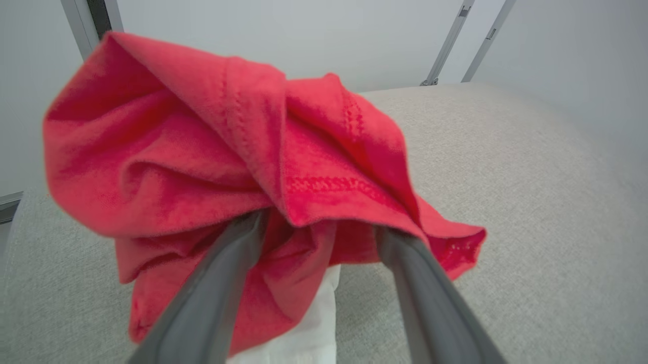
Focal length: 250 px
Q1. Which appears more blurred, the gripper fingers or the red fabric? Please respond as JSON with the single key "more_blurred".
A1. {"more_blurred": "gripper fingers"}

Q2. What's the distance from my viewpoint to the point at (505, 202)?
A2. 26.9 centimetres

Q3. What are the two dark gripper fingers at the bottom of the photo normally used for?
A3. Grasping and holding objects

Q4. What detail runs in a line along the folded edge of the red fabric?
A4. A line of stitching

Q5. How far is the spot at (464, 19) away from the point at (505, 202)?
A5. 89.3 centimetres

